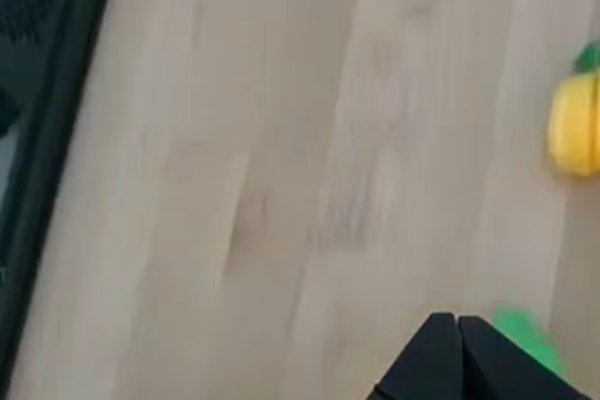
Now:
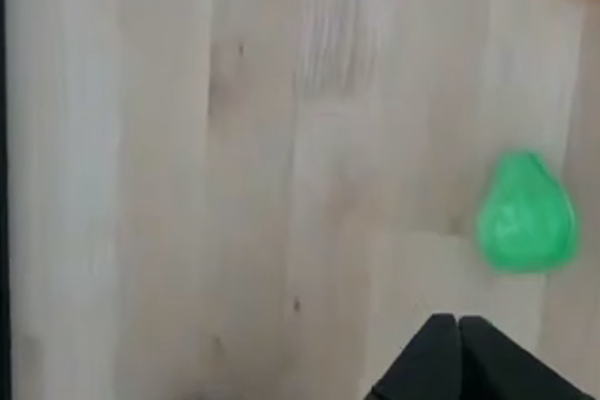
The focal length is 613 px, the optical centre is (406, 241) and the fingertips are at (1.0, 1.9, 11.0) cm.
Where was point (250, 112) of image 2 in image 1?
[266, 256]
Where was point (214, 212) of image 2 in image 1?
[217, 344]
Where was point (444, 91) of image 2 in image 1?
[442, 250]
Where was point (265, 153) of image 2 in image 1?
[273, 293]
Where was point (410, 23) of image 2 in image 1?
[415, 190]
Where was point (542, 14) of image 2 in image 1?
[530, 193]
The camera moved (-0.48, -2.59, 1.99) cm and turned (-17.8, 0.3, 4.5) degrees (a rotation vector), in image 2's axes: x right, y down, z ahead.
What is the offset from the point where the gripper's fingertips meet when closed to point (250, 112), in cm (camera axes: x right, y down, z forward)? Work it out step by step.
Same point in image 1: (266, 256)
Lens distortion: small
Corrected for the turn = (266, 256) rotated by (17.8, -0.3, -4.5) degrees = (251, 73)
Disparity in y = 73 − 112 = -39 px
Pixels from centre = 73 − 241 = -168 px
Depth = (focal length × move down − pixels from centre × move ahead) ÷ disparity = (613 × (-2.59) − (-168) × 1.99) ÷ (-39) = (-1587.67 − (-334.32)) ÷ (-39) = -1253.35 ÷ (-39) = 32.1 cm
Right of the camera = (x − centre x) × depth ÷ focal length = (250 − 406) × 32.1 ÷ 613 = -8.2 cm
Down from the camera = (y − centre y) × depth ÷ focal length = (112 − 241) × 32.1 ÷ 613 = -6.8 cm
Offset = (right, down, depth) − fingertips = (-8.2, -6.8, 32.1) − (1.0, 1.9, 11.0) = (-9.2, -8.7, 21.1) cm
Between the fingers? no
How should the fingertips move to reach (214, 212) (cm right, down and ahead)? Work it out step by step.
Same point in image 1: (217, 344)
Lens distortion: small
Corrected for the turn = (217, 344) rotated by (17.8, -0.3, -4.5) degrees = (216, 167)
Disparity in y = 167 − 212 = -45 px
Pixels from centre = 167 − 241 = -74 px
Depth = (focal length × move down − pixels from centre × move ahead) ÷ disparity = (613 × (-2.59) − (-74) × 1.99) ÷ (-45) = (-1587.67 − (-147.26)) ÷ (-45) = -1440.41 ÷ (-45) = 32.0 cm
Right of the camera = (x − centre x) × depth ÷ focal length = (214 − 406) × 32.0 ÷ 613 = -10.0 cm
Down from the camera = (y − centre y) × depth ÷ focal length = (212 − 241) × 32.0 ÷ 613 = -1.5 cm
Offset = (right, down, depth) − fingertips = (-10.0, -1.5, 32.0) − (1.0, 1.9, 11.0) = (-11.0, -3.4, 21.0) cm
Between the fingers? no
